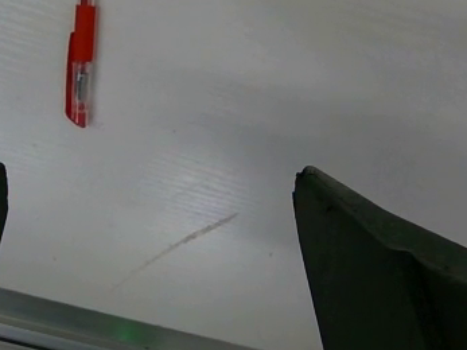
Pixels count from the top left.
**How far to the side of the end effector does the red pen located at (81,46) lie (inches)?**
left by 1.6 in

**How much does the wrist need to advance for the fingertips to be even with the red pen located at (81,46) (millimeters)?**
~122 mm

